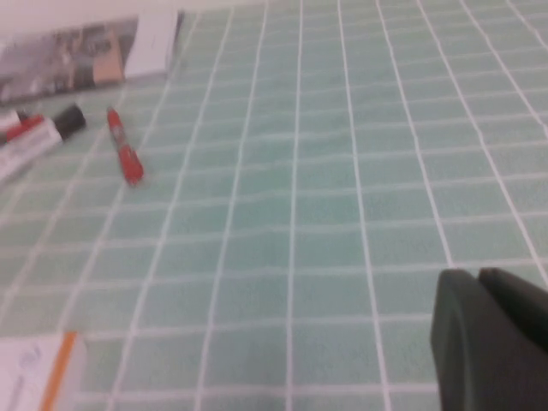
Please estimate how far the spot at (77,326) lies from the pen at (123,156). [cm] Answer in JSON.
Answer: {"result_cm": 18.3}
Using depth, how far is the spot at (319,217) from the spot at (464,318)? [cm] Answer in JSON.
Answer: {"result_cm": 27.7}
Estimate the distance between the camera and the pen at (123,156). [cm] Answer in JSON.
Answer: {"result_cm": 46.1}
